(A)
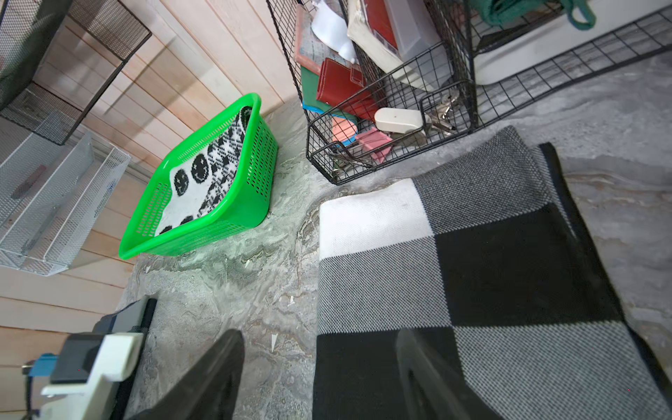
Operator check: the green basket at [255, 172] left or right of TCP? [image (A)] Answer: left
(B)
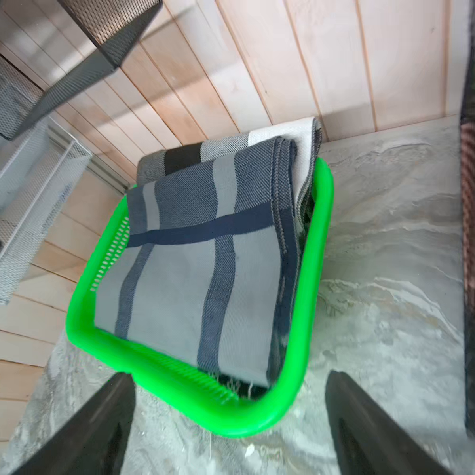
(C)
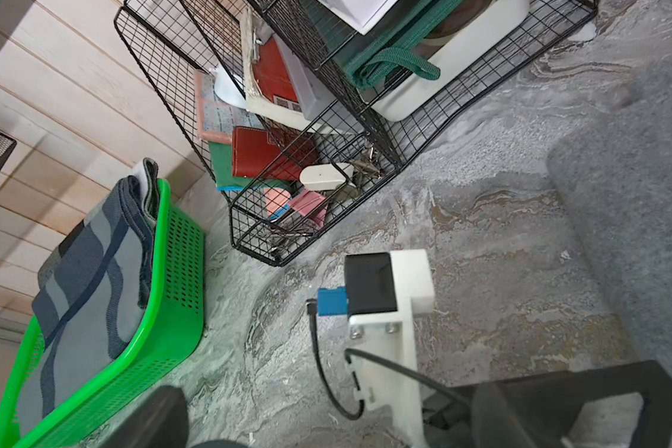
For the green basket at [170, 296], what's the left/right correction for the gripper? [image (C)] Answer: 8.1 inches to the left
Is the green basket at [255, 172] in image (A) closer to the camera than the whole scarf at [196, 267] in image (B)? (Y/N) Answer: N
